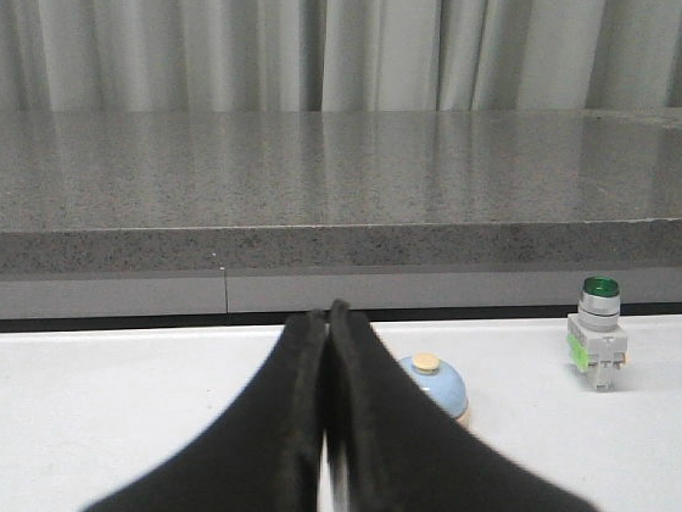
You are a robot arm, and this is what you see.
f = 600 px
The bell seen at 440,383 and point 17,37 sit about 101.7 centimetres from each other.
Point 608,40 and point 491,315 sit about 81.9 centimetres from each other.
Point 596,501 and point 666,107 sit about 99.7 centimetres from each other.
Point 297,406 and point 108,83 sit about 113.2 centimetres from each other.
